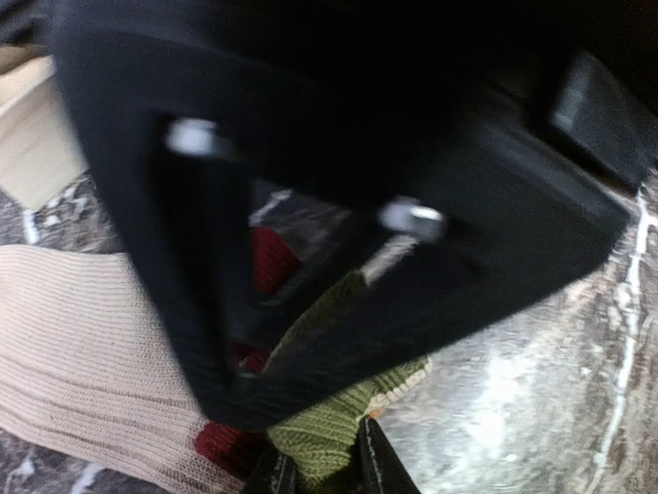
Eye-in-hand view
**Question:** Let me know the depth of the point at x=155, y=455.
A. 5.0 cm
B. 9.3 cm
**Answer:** B. 9.3 cm

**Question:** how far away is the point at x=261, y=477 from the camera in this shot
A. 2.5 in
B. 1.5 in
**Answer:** A. 2.5 in

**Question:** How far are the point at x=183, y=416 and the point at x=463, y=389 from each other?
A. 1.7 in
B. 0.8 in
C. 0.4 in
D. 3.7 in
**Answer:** D. 3.7 in

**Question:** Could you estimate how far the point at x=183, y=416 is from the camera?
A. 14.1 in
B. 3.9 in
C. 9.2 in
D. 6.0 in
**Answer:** B. 3.9 in

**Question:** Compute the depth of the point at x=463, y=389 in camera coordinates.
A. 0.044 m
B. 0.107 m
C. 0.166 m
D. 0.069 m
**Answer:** B. 0.107 m

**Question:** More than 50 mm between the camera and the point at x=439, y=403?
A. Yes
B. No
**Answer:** A. Yes

